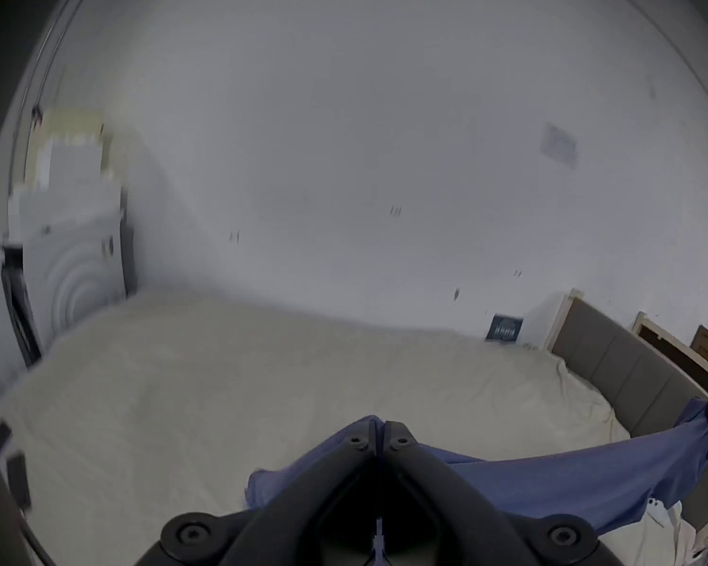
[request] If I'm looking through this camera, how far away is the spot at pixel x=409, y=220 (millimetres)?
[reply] 1024 millimetres
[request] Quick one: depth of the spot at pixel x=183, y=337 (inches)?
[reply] 29.6 inches
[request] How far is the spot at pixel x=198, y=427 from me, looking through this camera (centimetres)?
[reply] 46.7 centimetres
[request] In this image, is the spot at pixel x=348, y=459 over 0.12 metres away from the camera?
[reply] no
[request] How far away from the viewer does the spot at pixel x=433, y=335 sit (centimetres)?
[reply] 106.6 centimetres
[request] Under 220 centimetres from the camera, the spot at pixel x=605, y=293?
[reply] yes
